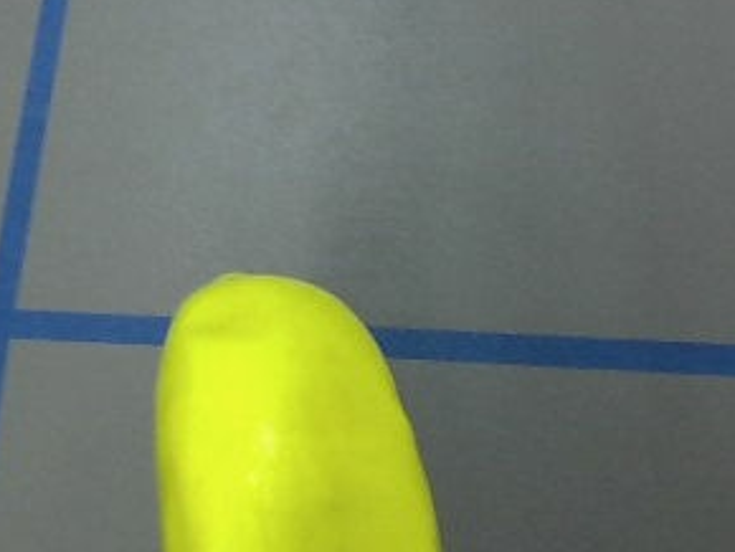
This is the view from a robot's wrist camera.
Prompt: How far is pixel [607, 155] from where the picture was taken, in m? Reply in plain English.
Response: Pixel [607, 155] is at a depth of 0.403 metres.

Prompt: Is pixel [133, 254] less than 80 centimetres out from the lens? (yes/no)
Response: Yes

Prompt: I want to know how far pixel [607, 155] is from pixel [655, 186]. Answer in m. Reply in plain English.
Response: The distance from pixel [607, 155] to pixel [655, 186] is 0.019 metres.

